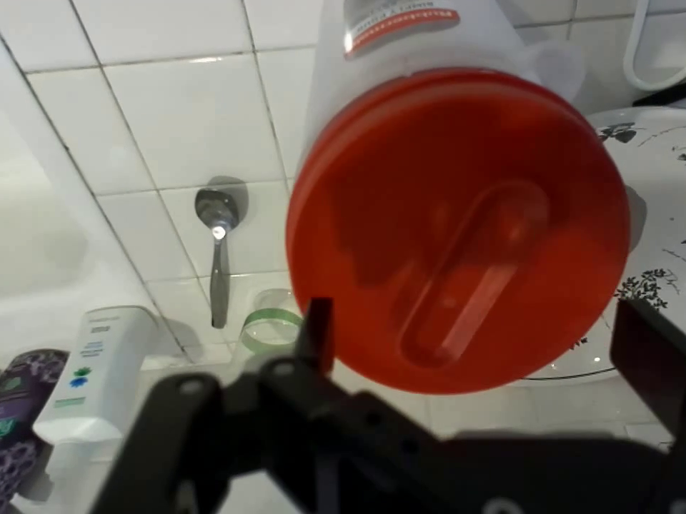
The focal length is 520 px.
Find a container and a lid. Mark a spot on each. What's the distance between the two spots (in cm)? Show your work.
Container: at (419, 58), depth ≈ 17.5 cm
Lid: at (376, 250), depth ≈ 17.0 cm
Difference across the image ≈ 6.6 cm
Depth difference = 17.5 − 17.0 = 0.5 cm
Distance = √(difference across the image² + depth difference²) = √(6.6² + 0.5²) = 6.6 cm
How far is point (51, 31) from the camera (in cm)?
36.0
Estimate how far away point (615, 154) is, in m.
0.423
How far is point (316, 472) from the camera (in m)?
0.098
